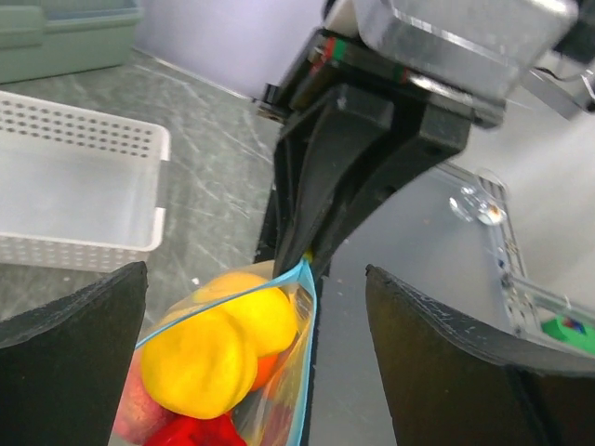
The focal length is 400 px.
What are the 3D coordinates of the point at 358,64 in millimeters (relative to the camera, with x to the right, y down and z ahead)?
(21, -54, 138)

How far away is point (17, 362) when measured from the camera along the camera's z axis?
70 mm

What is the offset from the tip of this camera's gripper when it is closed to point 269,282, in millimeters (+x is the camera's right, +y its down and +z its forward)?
(0, 14, 70)

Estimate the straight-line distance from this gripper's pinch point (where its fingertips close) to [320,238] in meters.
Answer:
0.063

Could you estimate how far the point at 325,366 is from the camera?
0.558 metres

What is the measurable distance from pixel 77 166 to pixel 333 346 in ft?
1.483

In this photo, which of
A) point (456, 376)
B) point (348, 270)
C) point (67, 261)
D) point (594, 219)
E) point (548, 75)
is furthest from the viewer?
point (594, 219)

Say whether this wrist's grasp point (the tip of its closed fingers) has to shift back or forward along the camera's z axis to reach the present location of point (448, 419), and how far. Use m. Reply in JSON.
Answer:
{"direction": "back", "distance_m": 0.066}

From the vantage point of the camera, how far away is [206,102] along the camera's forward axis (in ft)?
2.499

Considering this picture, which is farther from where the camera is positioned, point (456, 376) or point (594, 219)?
point (594, 219)

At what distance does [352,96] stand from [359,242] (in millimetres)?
594

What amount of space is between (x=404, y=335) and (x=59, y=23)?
0.664m

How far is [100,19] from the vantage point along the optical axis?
599 millimetres

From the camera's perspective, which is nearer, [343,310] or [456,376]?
[456,376]

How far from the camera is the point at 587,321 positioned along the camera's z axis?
2.920 feet

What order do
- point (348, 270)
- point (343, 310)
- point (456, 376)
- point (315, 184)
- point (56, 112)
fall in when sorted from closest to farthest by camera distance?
point (456, 376) → point (315, 184) → point (56, 112) → point (343, 310) → point (348, 270)

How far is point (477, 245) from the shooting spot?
2.856 feet

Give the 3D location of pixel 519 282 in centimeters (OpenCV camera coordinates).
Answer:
(45.3, 12.3, 84.8)

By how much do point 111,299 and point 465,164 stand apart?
105.6 cm

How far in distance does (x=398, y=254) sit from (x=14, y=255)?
0.597 meters

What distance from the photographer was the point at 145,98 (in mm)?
699

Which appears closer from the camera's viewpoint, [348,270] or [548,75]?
[348,270]

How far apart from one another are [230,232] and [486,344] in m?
0.555

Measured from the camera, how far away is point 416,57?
0.102 metres

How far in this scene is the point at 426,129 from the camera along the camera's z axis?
146 mm

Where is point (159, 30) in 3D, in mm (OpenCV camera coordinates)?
(-276, -386, 783)

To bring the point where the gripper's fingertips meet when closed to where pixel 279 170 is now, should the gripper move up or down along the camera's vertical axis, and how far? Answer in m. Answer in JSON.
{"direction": "up", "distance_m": 0.048}
